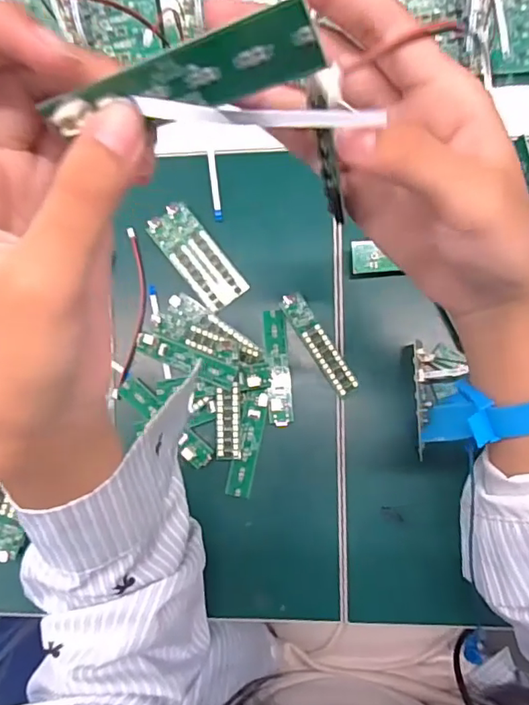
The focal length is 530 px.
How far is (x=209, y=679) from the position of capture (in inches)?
11.37

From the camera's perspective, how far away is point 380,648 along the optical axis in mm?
465

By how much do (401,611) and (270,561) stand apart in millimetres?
98

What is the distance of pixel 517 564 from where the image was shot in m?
0.29

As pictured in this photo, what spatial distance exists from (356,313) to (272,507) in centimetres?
15.5

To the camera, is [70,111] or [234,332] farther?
[234,332]

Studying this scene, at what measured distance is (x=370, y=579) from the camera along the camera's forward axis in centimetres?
36.7

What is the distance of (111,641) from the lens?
0.27m

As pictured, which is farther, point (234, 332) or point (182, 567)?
point (234, 332)

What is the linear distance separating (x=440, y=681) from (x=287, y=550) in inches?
7.66

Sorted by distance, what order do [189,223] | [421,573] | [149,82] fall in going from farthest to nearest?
1. [189,223]
2. [421,573]
3. [149,82]

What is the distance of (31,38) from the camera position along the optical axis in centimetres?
13.5

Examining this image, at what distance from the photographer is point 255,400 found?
384mm

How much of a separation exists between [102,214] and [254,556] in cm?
29.4

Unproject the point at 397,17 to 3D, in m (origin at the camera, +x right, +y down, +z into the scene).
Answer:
(0.044, -0.110, 0.180)

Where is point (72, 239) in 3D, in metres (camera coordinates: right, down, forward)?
(-0.052, -0.030, 0.143)

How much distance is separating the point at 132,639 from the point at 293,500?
5.80 inches

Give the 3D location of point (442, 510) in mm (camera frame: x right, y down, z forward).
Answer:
(123, 110, 363)

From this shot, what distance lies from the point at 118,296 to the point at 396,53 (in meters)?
0.28

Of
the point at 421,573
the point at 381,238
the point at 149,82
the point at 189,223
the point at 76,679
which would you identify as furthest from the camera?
the point at 189,223

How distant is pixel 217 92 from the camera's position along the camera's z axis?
0.14 m

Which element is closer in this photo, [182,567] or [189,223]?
[182,567]

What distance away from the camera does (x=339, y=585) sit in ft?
1.21
